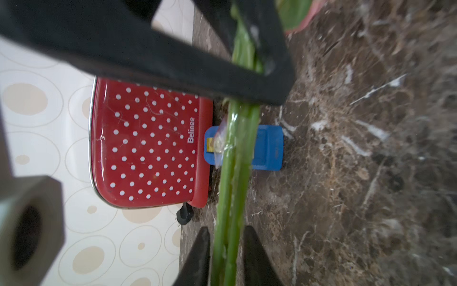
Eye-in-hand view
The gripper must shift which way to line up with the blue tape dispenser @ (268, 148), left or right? Right
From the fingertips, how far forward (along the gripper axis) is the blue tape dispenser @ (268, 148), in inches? 3.7 in
